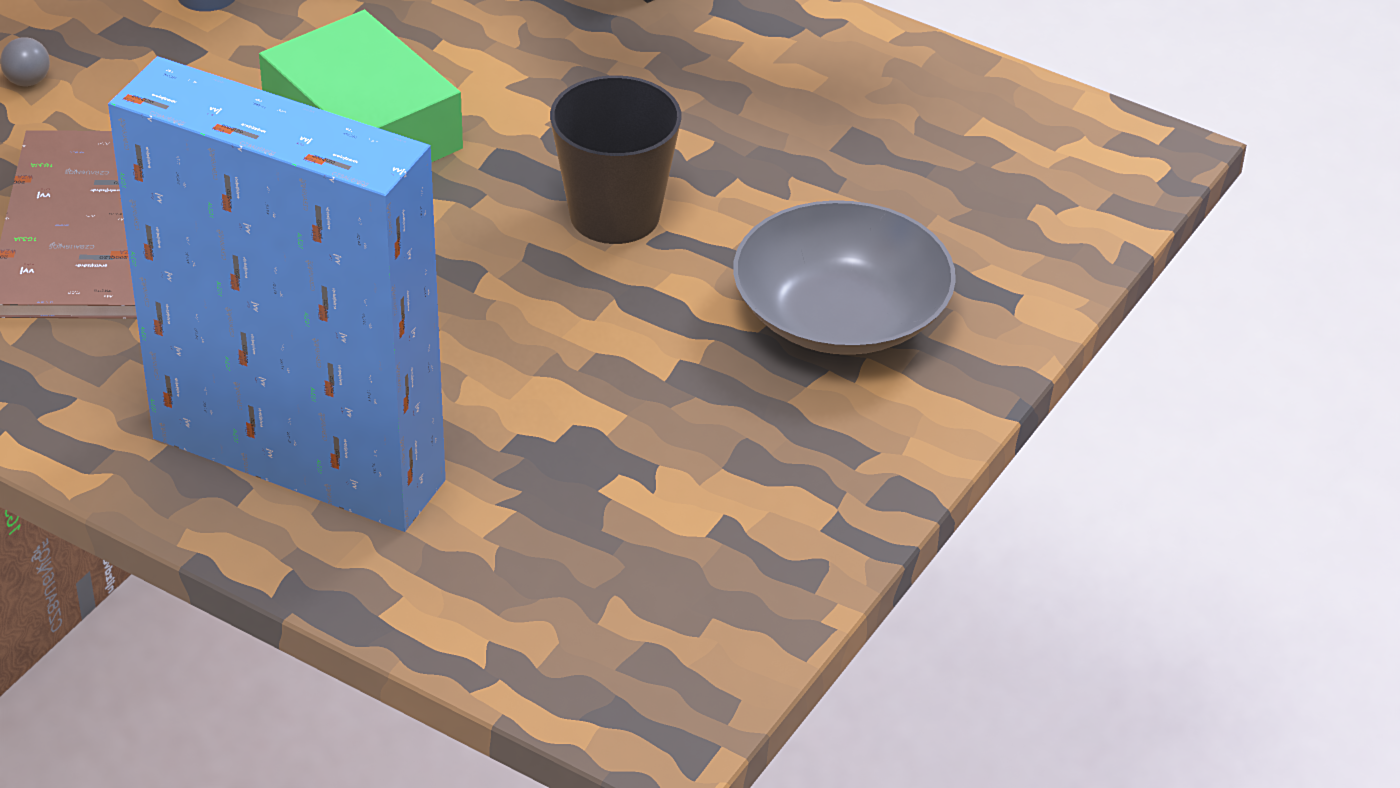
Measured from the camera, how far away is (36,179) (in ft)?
6.957

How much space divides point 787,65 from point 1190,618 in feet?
3.316

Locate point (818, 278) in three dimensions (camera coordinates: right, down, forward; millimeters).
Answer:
(82, -80, 2076)

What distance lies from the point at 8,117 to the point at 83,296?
22.8 centimetres

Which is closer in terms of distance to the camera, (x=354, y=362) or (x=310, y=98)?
(x=354, y=362)

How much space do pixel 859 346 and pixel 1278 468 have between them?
52.60 inches

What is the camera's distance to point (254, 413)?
1.884 m

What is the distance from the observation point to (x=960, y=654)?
300.0 cm

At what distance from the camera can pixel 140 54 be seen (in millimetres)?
2251

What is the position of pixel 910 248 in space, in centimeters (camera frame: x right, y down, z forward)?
(14.5, -10.0, 207.1)

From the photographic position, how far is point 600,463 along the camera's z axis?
1942 mm

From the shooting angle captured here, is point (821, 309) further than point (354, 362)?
Yes

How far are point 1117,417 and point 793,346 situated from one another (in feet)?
4.237

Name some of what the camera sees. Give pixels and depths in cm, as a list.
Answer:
- ball (24, 61): 219.4 cm

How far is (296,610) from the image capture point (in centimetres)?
184.1

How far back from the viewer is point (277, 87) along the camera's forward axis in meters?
2.168

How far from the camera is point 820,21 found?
2.304 metres
